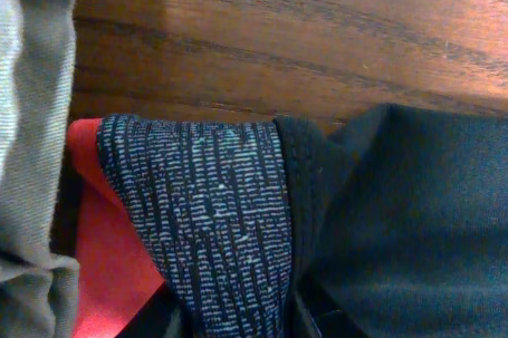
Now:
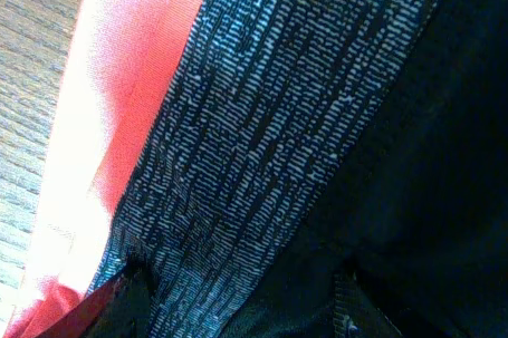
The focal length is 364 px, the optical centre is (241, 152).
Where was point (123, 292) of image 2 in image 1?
on the gripper
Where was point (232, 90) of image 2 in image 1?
out of view
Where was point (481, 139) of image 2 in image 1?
out of view
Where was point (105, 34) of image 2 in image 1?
out of view
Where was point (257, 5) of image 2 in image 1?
out of view
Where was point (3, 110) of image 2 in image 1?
out of view
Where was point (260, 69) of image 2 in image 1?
out of view
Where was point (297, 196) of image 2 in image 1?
out of view
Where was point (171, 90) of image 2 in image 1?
out of view
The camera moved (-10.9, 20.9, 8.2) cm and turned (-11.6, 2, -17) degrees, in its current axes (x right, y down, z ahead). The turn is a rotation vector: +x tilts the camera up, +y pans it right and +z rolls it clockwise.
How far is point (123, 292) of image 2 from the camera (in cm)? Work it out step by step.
In image 1: it moves with the camera, so can't triangulate
Depth by eye ≈ 7.7 cm
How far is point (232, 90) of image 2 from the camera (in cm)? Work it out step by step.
In image 1: out of view, so can't triangulate
Depth by eye ≈ 8.0 cm
